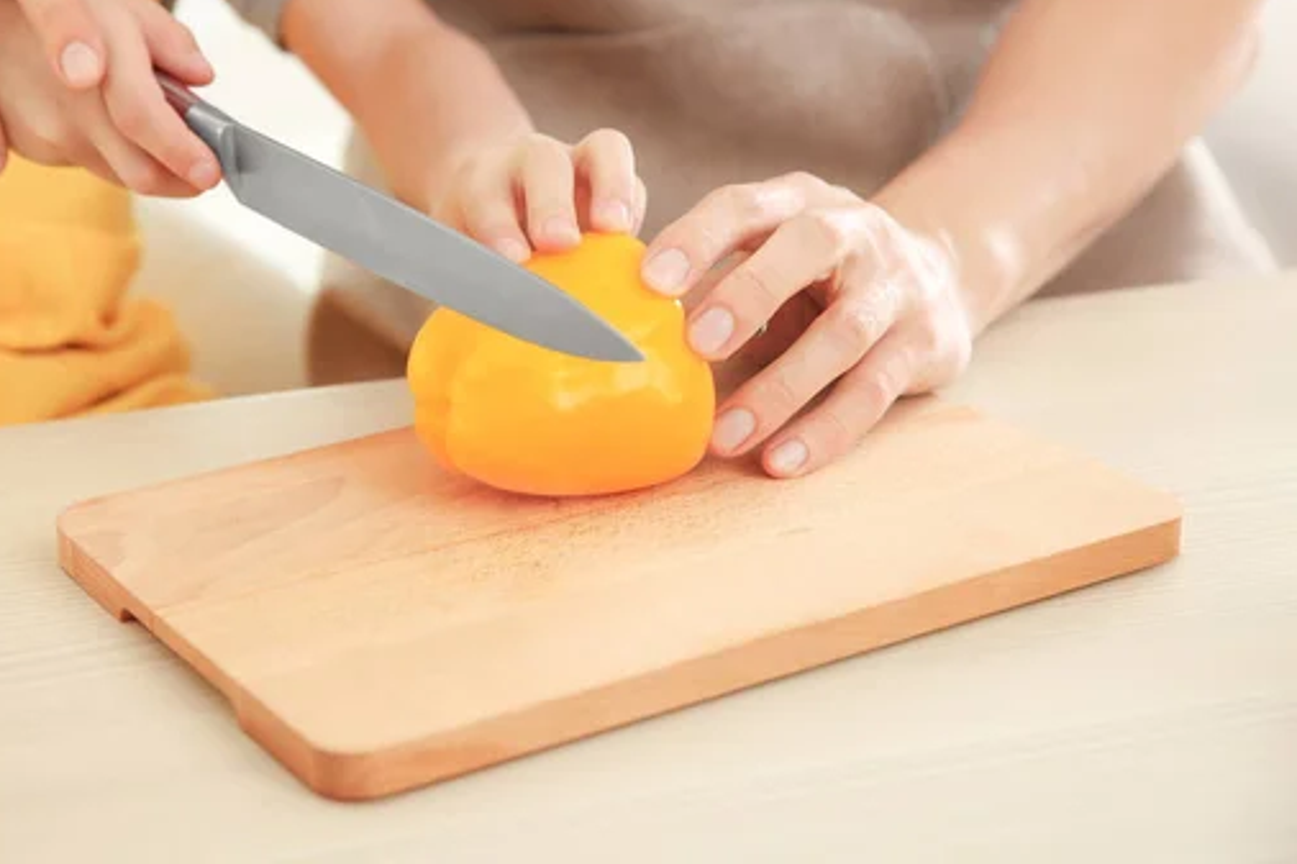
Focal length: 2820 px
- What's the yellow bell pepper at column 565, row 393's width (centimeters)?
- ~9.8 cm.
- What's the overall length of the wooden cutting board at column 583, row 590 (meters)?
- ~0.336 m.
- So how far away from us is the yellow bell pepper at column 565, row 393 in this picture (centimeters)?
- ~91.7 cm.
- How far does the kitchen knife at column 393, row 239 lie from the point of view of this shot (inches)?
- ~36.0 in.
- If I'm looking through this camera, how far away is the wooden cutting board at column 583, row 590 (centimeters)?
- ~87.2 cm.
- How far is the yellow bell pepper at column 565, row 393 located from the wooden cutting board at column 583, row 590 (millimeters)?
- ~76 mm.
